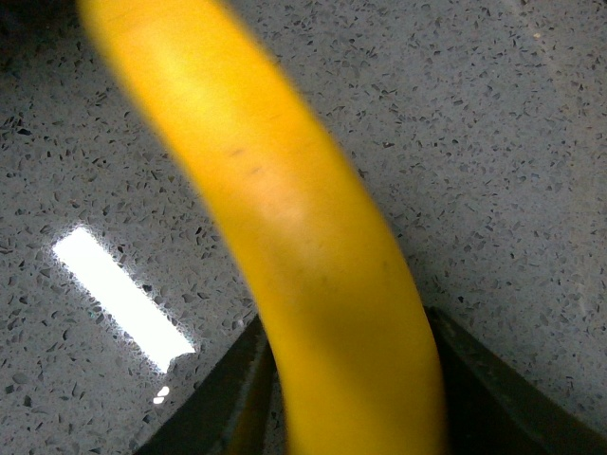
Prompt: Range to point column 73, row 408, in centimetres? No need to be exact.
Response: About 10 cm from the camera.

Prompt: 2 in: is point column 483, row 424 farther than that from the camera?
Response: Yes

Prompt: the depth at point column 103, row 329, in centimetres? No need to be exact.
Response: Looks like 10 cm.

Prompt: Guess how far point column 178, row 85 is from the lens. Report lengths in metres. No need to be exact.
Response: It's 0.08 m away.

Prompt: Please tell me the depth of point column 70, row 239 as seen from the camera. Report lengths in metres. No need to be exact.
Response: The depth is 0.11 m.

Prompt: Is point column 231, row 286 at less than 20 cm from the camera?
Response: Yes

